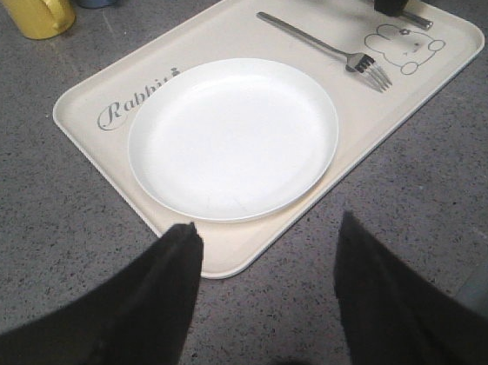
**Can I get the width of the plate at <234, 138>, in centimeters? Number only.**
18.0

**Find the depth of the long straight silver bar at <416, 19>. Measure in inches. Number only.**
18.2

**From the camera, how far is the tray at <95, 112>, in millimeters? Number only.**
425

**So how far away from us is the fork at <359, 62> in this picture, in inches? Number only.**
16.9

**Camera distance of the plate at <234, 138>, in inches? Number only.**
15.2

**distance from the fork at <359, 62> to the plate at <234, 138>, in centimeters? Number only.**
15.1

